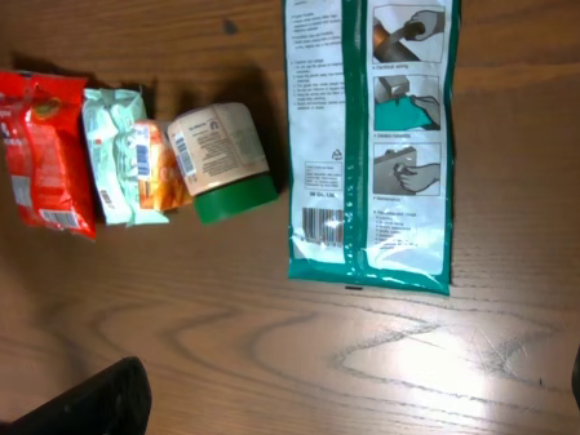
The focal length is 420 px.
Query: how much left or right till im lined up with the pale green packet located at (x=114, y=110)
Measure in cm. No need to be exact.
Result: Close to 22 cm left.
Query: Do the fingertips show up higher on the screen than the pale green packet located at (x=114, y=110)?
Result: No.
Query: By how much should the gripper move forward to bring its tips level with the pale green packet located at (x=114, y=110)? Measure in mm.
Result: 317 mm forward.
